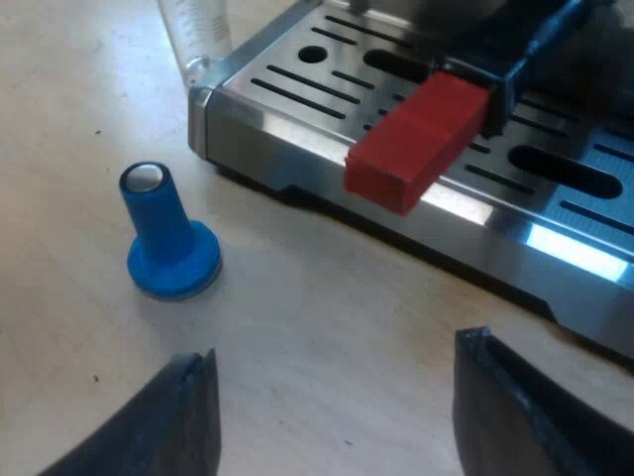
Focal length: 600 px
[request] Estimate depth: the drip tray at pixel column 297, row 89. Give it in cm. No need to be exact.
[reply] 35 centimeters
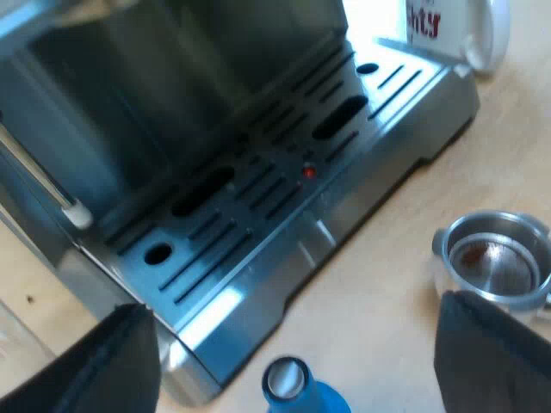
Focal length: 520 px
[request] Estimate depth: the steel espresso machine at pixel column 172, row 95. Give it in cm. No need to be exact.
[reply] 37 centimeters
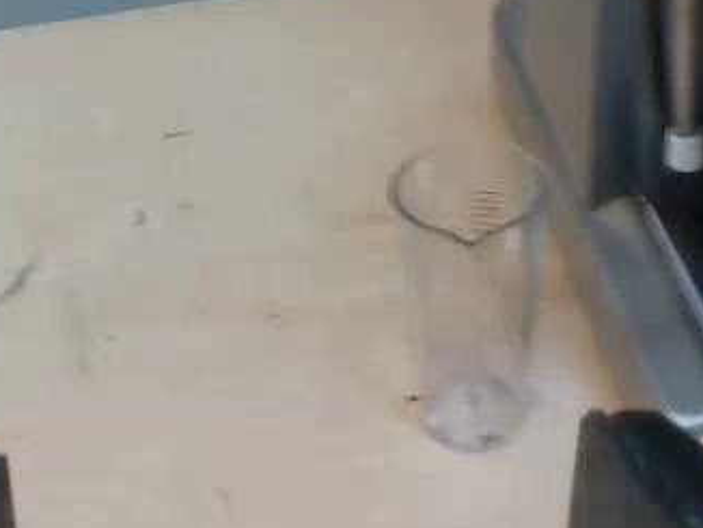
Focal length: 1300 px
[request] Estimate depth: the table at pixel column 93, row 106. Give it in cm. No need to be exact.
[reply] 71 centimeters
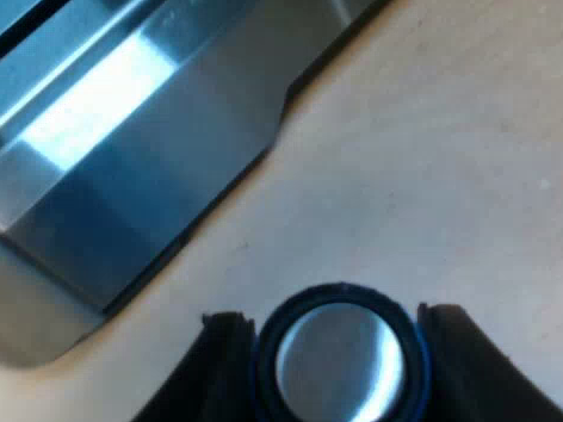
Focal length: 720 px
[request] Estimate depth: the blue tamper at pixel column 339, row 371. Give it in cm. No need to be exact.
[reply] 10 centimeters
